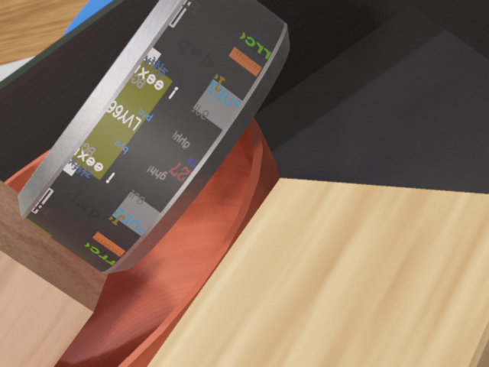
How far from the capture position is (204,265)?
37.5 cm

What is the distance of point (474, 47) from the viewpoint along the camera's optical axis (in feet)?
1.31

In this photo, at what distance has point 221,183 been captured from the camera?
36.7 centimetres

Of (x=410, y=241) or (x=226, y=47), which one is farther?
(x=226, y=47)

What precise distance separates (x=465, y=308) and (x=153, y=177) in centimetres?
10.5

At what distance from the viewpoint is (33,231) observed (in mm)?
345

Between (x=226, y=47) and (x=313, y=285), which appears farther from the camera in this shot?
(x=226, y=47)

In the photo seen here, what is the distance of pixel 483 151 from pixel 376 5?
12.4 centimetres

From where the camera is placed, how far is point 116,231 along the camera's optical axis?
27.6 centimetres

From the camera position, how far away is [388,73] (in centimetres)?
42.6

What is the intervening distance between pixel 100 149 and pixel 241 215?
4.1 cm

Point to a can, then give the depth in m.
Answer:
(156, 128), 0.264 m

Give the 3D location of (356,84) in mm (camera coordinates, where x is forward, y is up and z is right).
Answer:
(434, 39, 44)

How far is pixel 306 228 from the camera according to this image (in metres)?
0.21

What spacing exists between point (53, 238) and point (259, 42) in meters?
0.08

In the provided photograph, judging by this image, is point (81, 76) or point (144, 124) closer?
point (144, 124)

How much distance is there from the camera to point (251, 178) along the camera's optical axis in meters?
0.29

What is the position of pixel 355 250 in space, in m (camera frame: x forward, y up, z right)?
(0.201, -0.012, 0.020)
